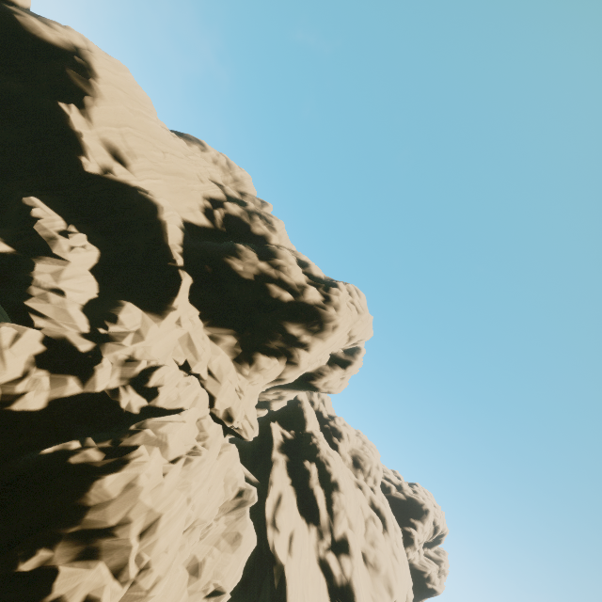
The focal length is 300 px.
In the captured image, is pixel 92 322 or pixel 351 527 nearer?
pixel 92 322

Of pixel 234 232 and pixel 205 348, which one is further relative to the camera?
pixel 234 232

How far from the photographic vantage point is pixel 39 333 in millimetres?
13109

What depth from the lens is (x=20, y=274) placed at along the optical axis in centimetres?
1490

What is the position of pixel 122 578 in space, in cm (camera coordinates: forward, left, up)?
(1284, 761, -1186)

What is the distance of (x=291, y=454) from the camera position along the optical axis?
38594 millimetres

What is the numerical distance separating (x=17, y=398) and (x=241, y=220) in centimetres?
2378

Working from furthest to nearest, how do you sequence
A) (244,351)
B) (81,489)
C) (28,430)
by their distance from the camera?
(244,351) → (28,430) → (81,489)

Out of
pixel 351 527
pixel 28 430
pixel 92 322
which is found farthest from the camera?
pixel 351 527

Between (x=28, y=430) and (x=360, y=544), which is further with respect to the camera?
(x=360, y=544)

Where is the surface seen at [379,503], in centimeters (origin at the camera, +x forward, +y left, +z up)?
(4088, -1067, -2753)

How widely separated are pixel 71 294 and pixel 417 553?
7256 centimetres

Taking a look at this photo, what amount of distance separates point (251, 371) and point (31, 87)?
24.8m

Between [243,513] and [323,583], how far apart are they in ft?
47.8

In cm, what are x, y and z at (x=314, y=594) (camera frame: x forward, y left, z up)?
(2523, -114, -2464)

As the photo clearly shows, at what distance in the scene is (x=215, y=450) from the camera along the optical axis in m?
15.9

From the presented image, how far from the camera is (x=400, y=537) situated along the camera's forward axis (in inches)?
1508

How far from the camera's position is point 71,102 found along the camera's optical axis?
70.7ft

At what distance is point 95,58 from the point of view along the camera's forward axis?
2297 cm

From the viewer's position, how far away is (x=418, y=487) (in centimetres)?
6259

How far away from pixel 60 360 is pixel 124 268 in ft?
25.7

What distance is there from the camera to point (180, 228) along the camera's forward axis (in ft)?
73.7

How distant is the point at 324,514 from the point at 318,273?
84.2 feet
